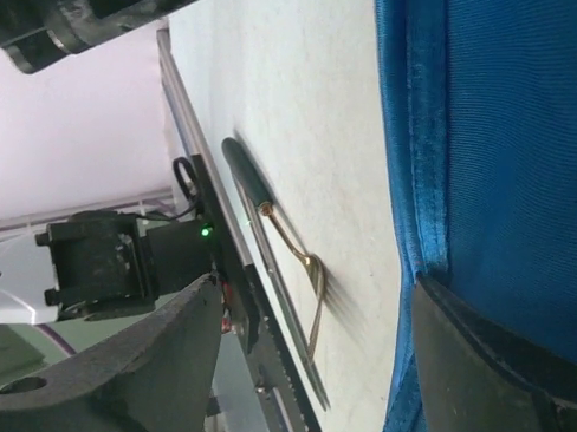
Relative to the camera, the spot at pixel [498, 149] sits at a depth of 10.8 cm.
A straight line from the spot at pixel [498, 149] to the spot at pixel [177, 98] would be 50.1 cm long.
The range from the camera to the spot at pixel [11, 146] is 68.8 cm.
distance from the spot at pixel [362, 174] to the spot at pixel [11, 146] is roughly 63.7 cm
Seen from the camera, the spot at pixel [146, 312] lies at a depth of 45.3 cm.
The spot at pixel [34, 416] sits 5.2 cm from the camera.
